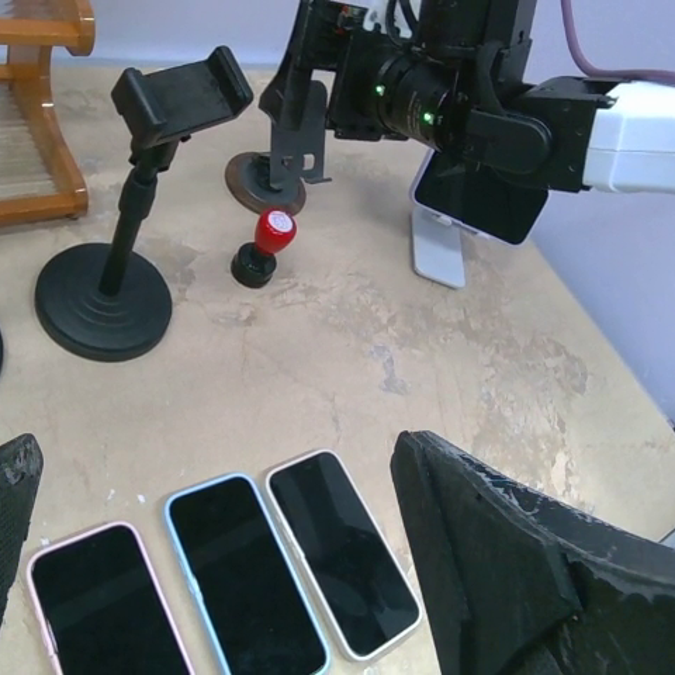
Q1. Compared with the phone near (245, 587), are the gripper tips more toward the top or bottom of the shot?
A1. top

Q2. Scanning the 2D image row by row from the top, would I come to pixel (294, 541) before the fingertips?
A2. no

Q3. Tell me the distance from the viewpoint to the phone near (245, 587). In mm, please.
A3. around 419 mm

